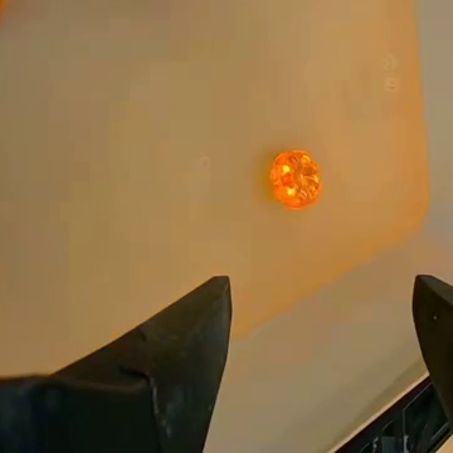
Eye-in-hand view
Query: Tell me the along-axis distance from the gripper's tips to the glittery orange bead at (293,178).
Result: About 2.8in
